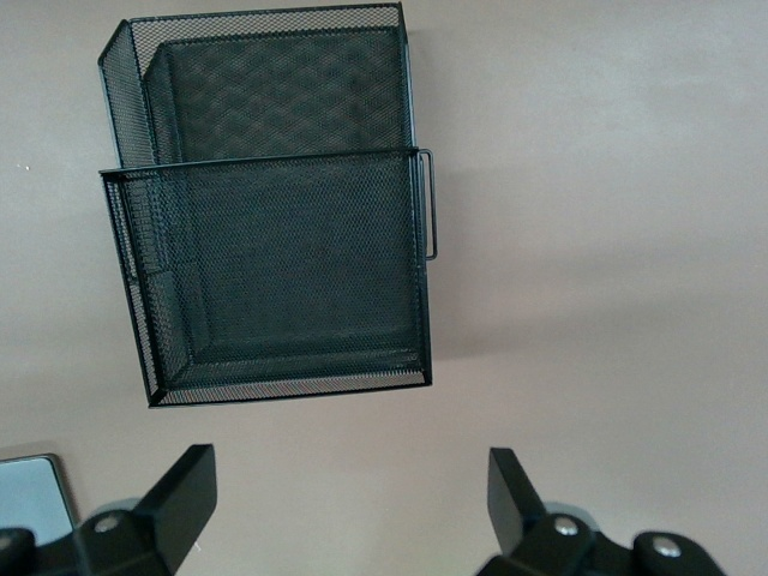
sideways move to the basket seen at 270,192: 0.111 m left
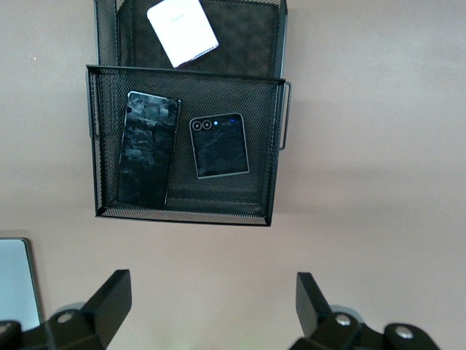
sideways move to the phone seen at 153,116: 0.098 m left
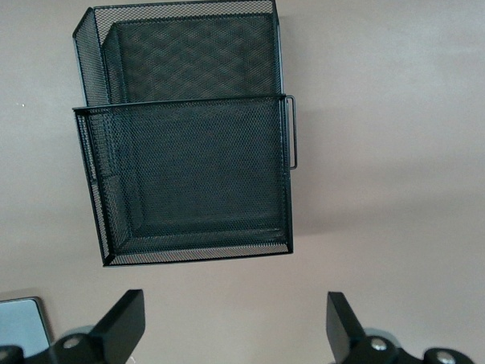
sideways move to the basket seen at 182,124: 0.109 m left
